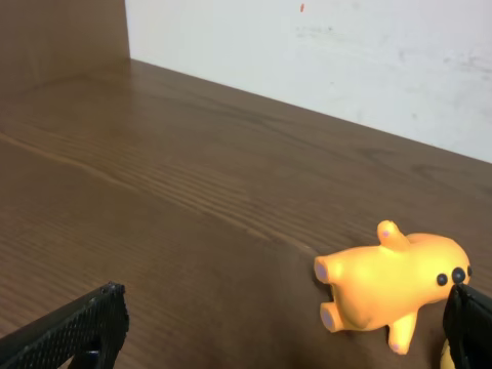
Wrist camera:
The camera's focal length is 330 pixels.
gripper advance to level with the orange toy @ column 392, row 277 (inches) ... 4.7
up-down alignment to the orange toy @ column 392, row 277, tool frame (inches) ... down: 3.8
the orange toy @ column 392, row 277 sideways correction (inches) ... right: 3.2
